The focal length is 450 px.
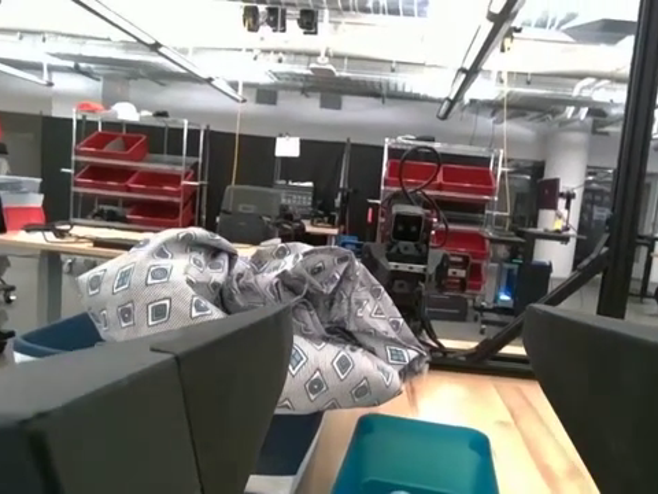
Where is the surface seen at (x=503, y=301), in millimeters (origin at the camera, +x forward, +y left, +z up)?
(3833, -1566, -485)

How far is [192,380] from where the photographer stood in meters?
0.066

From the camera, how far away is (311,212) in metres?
4.547

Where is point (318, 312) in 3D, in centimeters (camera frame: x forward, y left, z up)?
(41.0, 0.8, -6.0)

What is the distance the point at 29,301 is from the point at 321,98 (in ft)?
10.919

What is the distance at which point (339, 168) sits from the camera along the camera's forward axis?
15.441ft

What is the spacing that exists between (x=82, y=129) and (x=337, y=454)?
5.281 m

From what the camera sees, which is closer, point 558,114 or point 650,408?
point 650,408

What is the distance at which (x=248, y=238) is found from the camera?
9.626ft

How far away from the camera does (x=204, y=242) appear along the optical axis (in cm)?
41.1

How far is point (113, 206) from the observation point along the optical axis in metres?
4.493

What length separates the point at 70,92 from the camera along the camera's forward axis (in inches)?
205.49

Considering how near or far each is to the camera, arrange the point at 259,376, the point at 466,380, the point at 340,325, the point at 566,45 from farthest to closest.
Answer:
the point at 566,45, the point at 466,380, the point at 340,325, the point at 259,376

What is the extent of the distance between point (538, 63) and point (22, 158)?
211.38 inches

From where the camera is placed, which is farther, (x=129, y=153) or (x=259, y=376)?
(x=129, y=153)

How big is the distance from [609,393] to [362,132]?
5.004m

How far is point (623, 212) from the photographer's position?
0.679 metres

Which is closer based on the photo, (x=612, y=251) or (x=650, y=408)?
(x=650, y=408)

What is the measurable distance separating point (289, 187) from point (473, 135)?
6.804 ft

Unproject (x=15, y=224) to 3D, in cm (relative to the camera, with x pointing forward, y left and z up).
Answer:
(230.7, 151.9, 11.0)

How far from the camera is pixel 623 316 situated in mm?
688

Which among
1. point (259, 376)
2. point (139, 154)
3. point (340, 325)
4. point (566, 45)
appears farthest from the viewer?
point (139, 154)

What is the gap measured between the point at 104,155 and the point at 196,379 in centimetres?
506.9
